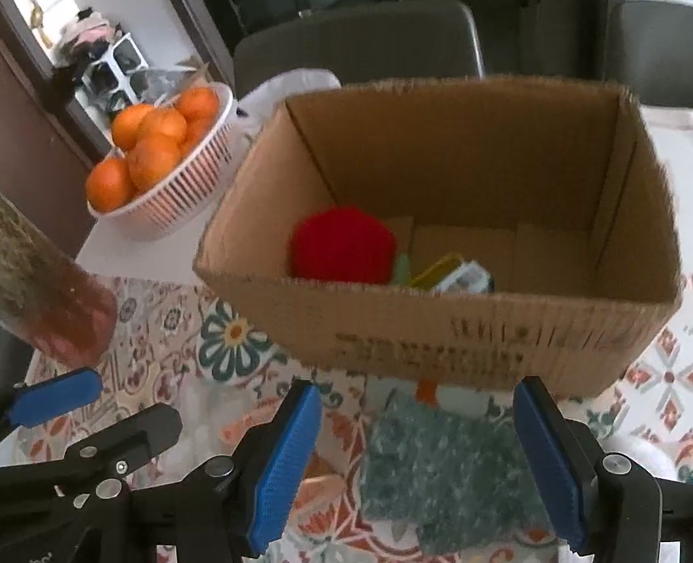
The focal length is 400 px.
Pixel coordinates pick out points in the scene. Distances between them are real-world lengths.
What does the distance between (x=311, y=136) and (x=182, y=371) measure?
0.819 ft

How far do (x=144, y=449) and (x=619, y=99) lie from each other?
0.290 meters

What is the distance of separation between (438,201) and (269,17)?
4.804 ft

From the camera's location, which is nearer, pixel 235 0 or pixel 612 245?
pixel 612 245

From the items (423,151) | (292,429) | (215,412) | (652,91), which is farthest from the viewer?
(652,91)

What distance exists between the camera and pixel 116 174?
42.2 centimetres

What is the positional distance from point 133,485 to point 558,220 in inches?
18.09

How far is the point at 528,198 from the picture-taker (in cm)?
27.9

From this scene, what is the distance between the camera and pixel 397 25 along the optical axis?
0.430 metres

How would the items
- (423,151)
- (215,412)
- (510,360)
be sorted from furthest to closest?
(215,412)
(423,151)
(510,360)

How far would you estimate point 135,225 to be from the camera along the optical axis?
1.528ft

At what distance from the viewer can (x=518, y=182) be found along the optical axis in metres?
0.268

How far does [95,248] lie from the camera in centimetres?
55.4

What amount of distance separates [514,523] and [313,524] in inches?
5.61

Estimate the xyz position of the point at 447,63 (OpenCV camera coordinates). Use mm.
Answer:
(115, -270, 434)

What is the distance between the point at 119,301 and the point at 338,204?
32.0cm

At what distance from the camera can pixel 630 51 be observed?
0.346 meters

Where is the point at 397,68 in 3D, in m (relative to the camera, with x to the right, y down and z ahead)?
(0.057, -0.273, 0.463)

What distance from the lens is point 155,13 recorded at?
1251 millimetres

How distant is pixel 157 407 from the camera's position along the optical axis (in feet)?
0.460

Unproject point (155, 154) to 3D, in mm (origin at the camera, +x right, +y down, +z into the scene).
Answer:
(-222, -140, 406)

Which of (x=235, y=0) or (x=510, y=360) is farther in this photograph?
(x=235, y=0)

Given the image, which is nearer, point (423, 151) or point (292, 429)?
point (292, 429)
